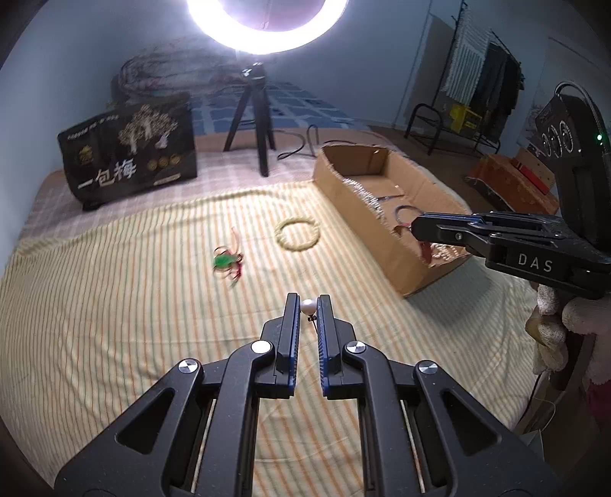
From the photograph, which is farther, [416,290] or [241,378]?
[416,290]

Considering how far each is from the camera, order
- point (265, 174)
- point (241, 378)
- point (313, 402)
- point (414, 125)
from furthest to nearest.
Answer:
point (414, 125), point (265, 174), point (313, 402), point (241, 378)

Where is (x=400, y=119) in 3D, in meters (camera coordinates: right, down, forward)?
(0.936, -1.212, 1.987)

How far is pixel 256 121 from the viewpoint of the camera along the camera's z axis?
1.198ft

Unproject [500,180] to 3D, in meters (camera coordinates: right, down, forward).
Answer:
(1.375, -0.432, 1.201)

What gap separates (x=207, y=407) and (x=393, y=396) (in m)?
0.06

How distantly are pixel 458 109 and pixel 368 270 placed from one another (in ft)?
7.51

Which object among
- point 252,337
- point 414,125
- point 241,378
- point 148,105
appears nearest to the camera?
point 241,378

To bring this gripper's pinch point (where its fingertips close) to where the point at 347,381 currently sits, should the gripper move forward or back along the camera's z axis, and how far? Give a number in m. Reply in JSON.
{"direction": "back", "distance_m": 0.063}

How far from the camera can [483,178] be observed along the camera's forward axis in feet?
4.38

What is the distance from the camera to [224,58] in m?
0.78

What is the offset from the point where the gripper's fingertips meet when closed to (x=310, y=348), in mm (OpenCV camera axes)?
(4, 65, 75)

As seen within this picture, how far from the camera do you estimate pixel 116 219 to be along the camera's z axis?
26.8 cm

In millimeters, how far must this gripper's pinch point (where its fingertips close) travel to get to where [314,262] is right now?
147

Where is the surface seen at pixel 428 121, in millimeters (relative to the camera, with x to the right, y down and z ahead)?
(1045, -1024, 1627)

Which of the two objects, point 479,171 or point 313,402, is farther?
point 479,171

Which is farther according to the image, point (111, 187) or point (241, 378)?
point (111, 187)

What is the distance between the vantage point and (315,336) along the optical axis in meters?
0.21

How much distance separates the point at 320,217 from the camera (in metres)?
0.34

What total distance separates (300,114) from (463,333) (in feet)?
2.65

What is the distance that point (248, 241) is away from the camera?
0.933 ft

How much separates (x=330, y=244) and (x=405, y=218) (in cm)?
15.2

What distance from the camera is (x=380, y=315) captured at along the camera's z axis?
0.783 ft

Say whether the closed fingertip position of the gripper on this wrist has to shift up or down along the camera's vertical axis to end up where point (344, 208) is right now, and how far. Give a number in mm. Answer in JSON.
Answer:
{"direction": "up", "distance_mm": 80}

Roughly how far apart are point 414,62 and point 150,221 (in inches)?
93.87

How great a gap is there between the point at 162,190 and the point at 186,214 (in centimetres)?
9.0

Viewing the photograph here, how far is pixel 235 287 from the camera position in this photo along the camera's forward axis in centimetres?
23.6
